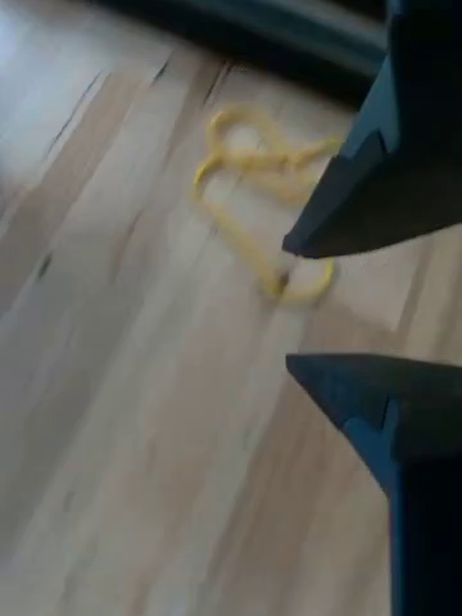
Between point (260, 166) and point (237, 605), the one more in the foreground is point (237, 605).
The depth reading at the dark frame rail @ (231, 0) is 185 millimetres.
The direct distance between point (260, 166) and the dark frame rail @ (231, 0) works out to 72 millimetres.
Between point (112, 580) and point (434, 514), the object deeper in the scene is point (112, 580).
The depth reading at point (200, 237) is 166 millimetres.
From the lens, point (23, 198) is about 167 millimetres away.
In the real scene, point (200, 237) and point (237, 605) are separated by 130 millimetres, point to point.
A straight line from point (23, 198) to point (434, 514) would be 176 millimetres long.
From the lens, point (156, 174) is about 174 millimetres away.
